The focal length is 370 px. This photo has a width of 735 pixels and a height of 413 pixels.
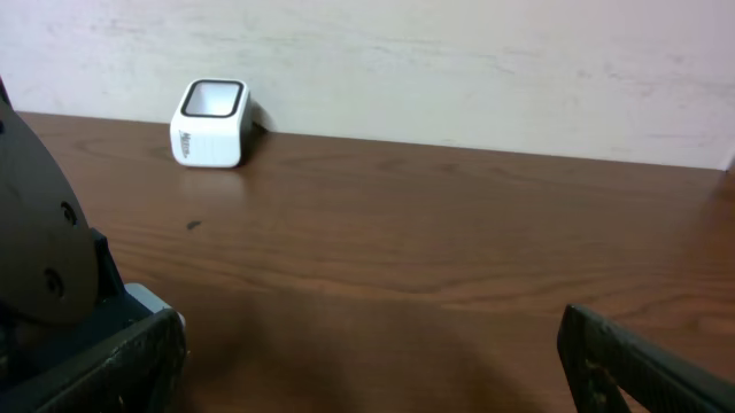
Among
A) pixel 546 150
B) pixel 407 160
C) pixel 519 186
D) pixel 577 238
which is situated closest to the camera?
pixel 577 238

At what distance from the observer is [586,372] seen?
0.08 meters

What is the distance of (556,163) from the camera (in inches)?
22.80

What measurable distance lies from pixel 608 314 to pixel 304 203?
31.8 cm

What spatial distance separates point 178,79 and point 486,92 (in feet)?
1.56

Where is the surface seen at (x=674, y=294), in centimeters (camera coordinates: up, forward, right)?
(-8.4, 34.7, 29.2)

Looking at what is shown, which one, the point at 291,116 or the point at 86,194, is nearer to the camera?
the point at 86,194

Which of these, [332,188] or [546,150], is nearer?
[332,188]

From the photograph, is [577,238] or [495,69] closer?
[577,238]

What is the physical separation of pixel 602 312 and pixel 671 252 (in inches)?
6.16

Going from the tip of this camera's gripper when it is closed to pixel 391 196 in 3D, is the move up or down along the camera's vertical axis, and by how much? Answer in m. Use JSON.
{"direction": "up", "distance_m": 0.045}

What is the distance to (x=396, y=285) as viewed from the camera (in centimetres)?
33.3

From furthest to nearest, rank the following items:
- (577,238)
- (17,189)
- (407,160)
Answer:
1. (407,160)
2. (577,238)
3. (17,189)

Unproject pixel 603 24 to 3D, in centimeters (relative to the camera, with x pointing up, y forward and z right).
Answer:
(24.5, 50.0, 32.5)

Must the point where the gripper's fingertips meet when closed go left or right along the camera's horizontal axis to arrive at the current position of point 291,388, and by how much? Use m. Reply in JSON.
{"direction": "left", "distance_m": 0.048}

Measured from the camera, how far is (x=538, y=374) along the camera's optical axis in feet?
0.87

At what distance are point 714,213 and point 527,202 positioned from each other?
251 mm

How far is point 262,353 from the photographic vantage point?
0.873 feet

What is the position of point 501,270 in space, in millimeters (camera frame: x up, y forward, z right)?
(-63, 359, 133)

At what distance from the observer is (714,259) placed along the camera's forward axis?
397 mm

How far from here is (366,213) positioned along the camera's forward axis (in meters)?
0.43

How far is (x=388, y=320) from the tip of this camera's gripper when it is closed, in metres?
0.21

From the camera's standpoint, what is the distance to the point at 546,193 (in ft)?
1.62

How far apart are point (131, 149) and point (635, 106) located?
0.74 metres

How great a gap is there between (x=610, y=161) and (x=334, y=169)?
0.45m

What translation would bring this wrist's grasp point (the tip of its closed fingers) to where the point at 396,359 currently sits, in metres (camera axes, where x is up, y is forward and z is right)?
(-0.077, 0.175, 0.024)

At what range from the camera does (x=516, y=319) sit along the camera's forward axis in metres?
0.31
